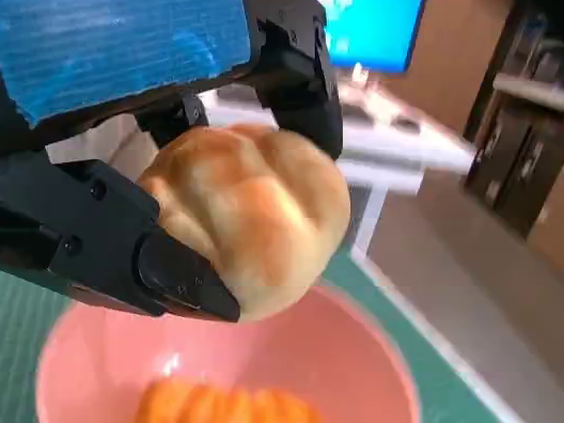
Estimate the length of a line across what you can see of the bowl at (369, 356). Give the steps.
True span ~ 18.3 cm
Edges: (38, 363), (404, 363)
Apparent span = 404 - 38 = 366 px
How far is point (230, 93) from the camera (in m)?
1.031
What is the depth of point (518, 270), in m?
1.995
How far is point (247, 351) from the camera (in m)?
0.292
